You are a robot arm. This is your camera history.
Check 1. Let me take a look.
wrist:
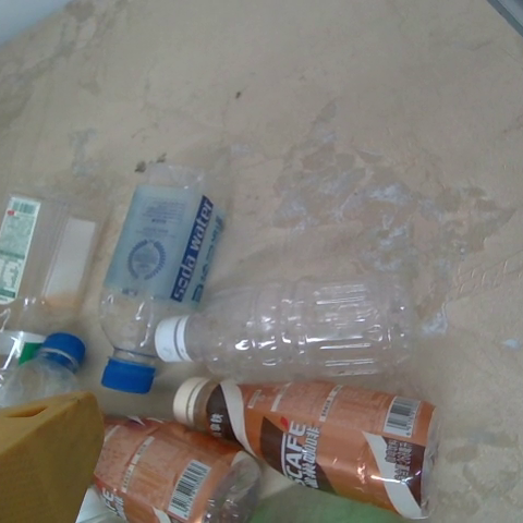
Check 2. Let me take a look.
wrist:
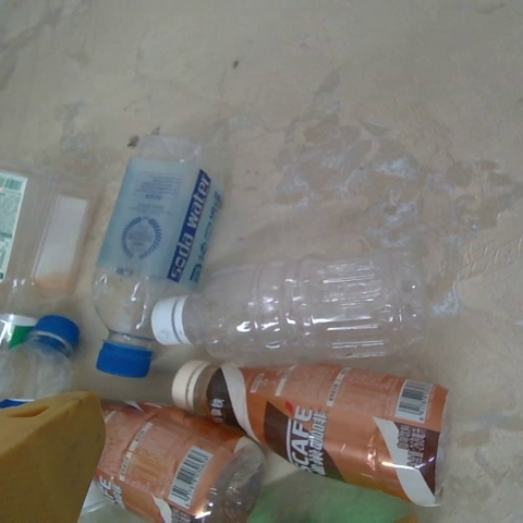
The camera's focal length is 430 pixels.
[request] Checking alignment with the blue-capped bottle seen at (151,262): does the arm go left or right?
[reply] Left
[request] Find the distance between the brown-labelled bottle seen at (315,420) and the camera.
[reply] 21.3 centimeters
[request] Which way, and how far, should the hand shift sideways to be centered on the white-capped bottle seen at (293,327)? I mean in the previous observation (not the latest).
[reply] Left 1.3 centimeters
